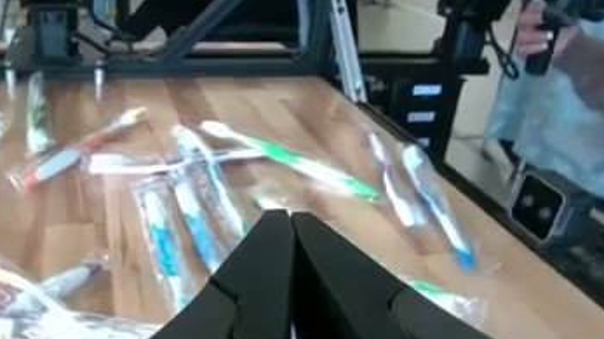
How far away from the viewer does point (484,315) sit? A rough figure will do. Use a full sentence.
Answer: In camera coordinates, point (484,315) has a depth of 376 mm.
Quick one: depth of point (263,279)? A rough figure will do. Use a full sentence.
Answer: Along the camera's viewing axis, point (263,279) is 77 mm out.
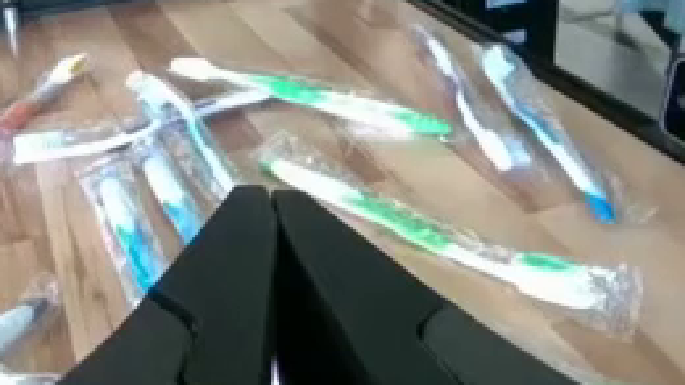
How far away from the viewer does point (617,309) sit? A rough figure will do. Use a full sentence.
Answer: In camera coordinates, point (617,309) has a depth of 369 mm.
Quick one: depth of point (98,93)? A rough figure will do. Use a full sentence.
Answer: Along the camera's viewing axis, point (98,93) is 566 mm out.
